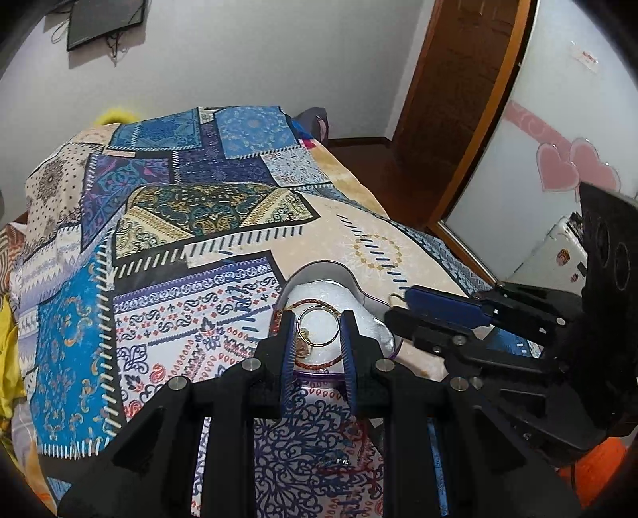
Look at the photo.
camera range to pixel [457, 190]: 102.9 centimetres
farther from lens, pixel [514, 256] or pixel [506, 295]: pixel [514, 256]
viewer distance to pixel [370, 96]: 159.0 centimetres
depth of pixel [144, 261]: 19.5 centimetres
